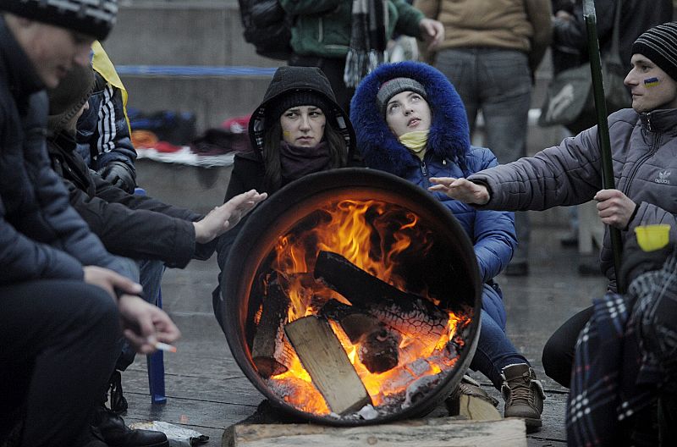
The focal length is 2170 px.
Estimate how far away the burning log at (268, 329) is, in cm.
698.8
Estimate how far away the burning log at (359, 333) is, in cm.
712.9
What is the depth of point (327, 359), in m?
6.812
